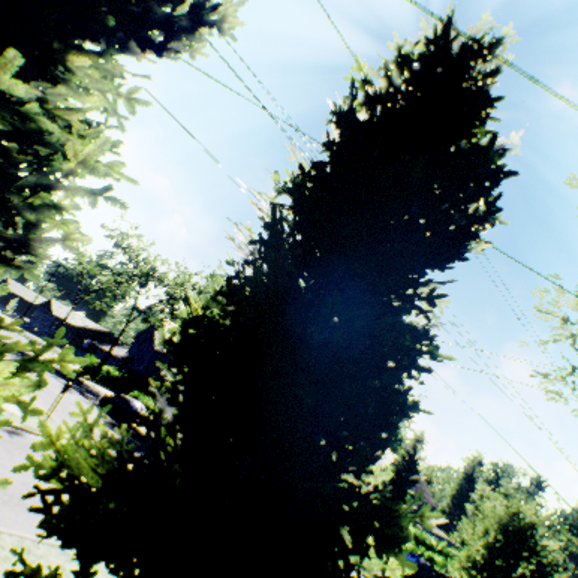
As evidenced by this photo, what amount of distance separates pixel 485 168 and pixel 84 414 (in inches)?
312

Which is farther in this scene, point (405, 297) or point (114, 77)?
point (405, 297)

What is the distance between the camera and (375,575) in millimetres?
6728

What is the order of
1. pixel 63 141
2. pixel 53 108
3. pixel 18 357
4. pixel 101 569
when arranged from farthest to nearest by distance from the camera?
1. pixel 18 357
2. pixel 101 569
3. pixel 63 141
4. pixel 53 108

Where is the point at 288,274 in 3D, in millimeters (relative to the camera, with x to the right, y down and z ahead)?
(-9, -226, 7083)

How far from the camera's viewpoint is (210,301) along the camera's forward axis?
8.09 meters

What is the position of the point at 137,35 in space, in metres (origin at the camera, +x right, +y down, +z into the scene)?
(-1.67, -2.81, 5.24)

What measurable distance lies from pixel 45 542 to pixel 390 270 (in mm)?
8943

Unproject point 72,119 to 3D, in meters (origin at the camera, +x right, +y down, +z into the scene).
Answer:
(-2.02, -1.60, 4.46)

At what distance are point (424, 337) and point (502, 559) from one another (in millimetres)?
14231

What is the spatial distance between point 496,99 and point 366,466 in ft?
19.5

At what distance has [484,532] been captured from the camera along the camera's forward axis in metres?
76.8

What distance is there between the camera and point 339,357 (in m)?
6.37

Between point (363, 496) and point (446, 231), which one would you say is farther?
point (446, 231)

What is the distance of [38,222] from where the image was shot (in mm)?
4064

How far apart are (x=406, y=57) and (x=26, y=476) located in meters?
14.0

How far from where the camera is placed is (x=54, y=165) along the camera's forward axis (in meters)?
3.72

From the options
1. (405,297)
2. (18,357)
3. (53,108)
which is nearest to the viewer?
(53,108)

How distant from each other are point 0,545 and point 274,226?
7872 millimetres

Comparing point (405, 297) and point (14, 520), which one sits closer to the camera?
point (405, 297)

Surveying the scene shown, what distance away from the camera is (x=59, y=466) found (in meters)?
5.92

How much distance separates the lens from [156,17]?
531cm

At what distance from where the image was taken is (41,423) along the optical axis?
6.21m
